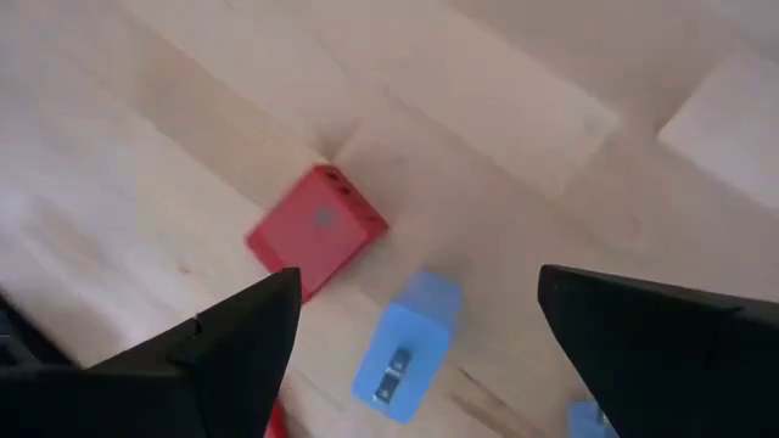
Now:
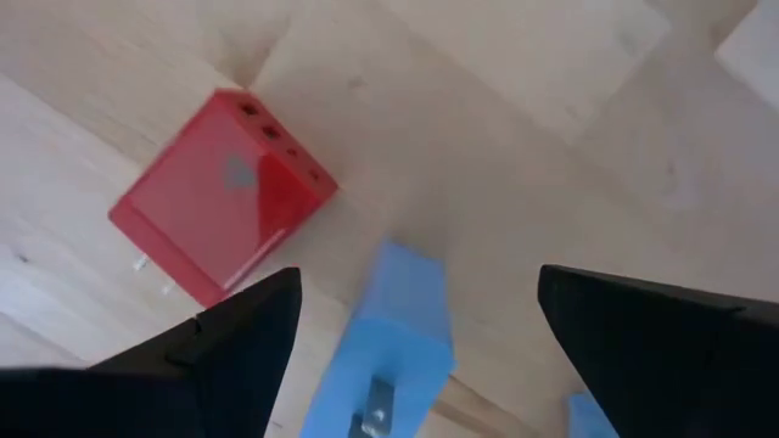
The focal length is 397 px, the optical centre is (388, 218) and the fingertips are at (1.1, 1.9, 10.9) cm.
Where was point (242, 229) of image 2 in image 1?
[323, 254]
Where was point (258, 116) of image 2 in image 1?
[338, 181]
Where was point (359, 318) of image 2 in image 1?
[390, 310]
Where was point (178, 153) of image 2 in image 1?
[289, 204]
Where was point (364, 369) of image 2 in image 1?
[392, 344]
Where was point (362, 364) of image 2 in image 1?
[391, 341]
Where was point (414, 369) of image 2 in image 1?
[426, 346]
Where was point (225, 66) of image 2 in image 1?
[318, 148]
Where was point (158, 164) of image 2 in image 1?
[278, 210]
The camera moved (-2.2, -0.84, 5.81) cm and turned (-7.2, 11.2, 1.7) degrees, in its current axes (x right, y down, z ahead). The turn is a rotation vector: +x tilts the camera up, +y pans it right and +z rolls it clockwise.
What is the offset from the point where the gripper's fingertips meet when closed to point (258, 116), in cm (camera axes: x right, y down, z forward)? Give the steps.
In image 1: (338, 181)
Lens distortion: small
Corrected for the turn = (338, 181) rotated by (7.2, -11.2, -1.7) degrees = (252, 130)
Shift in y = 130 - 116 = 14 px
Pixels from centre = 130 - 218 = -88 px
Depth = (focal length × move down - pixels from centre × move ahead) / shift = (397 × (-0.84) - (-88) × 5.81) / 14 = (-333.48 - (-511.28)) / 14 = 177.8 / 14 = 12.7 cm
Right of the camera = (x - centre x) × depth / focal length = (258 - 388) × 12.7 / 397 = -4.2 cm
Down from the camera = (y - centre y) × depth / focal length = (116 - 218) × 12.7 / 397 = -3.3 cm
Offset = (right, down, depth) - fingertips = (-4.2, -3.3, 12.7) - (1.1, 1.9, 10.9) = (-5.3, -5.2, 1.8) cm
Between the fingers? no
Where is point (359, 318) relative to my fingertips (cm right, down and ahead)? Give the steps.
In image 1: (390, 310)
Lens distortion: small
Corrected for the turn = (390, 310) rotated by (7.2, -11.2, -1.7) degrees = (314, 261)
Shift in y = 261 - 318 = -57 px
Pixels from centre = 261 - 218 = 43 px
Depth = (focal length × move down - pixels from centre × move ahead) / shift = (397 × (-0.84) - 43 × 5.81) / (-57) = (-333.48 - 249.83) / (-57) = -583.31 / (-57) = 10.2 cm
Right of the camera = (x - centre x) × depth / focal length = (359 - 388) × 10.2 / 397 = -0.7 cm
Down from the camera = (y - centre y) × depth / focal length = (318 - 218) × 10.2 / 397 = 2.6 cm
Offset = (right, down, depth) - fingertips = (-0.7, 2.6, 10.2) - (1.1, 1.9, 10.9) = (-1.8, 0.7, -0.7) cm
Between the fingers? yes
